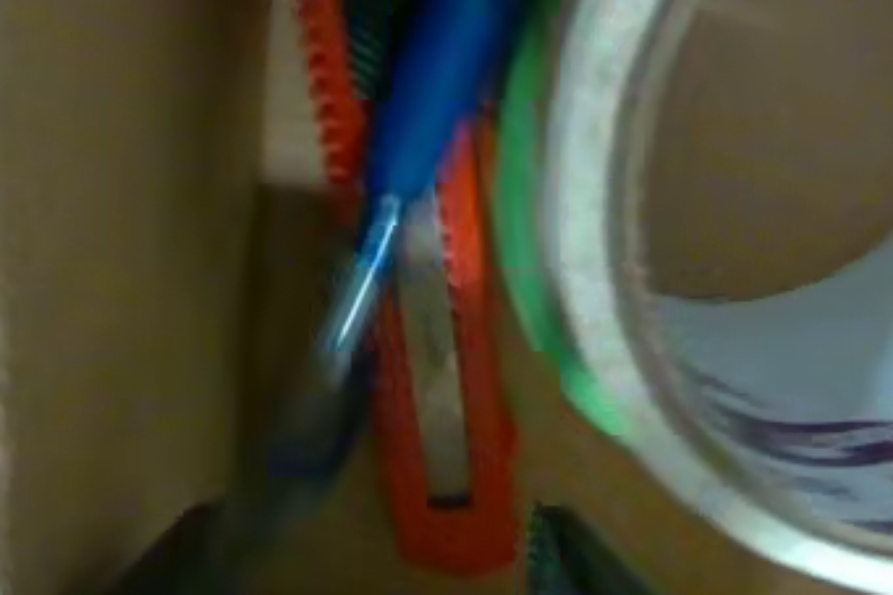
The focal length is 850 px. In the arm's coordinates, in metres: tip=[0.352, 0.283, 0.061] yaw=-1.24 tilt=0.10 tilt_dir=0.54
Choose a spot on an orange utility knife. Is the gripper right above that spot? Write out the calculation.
Orange utility knife: pixel (446, 394)
Going straight down, the gripper lands at: (393, 315)
Offset right in the picture ≈ 0.010 m
Offset up in the picture ≈ -0.016 m
Picture right, in the arm's axes = (cos(yaw), sin(yaw)) = (cos(-1.24), sin(-1.24)) = (0.325, -0.946)
Picture up, in the arm's axes = (-sin(yaw), cos(yaw)) = (0.946, 0.325)
Move = offset right × picture right + offset up × picture up = 0.010 × (0.325, -0.946) + (-0.016) × (0.946, 0.325) = (-0.012, -0.015) m
New position = tip + move = (0.352, 0.283) + (-0.012, -0.015) = (0.340, 0.268) m
Distance to move = √((-0.012)² + (-0.015)²) = 0.019 m
Lined up (within 0.02 m)? 0.019 < 0.02, so yes
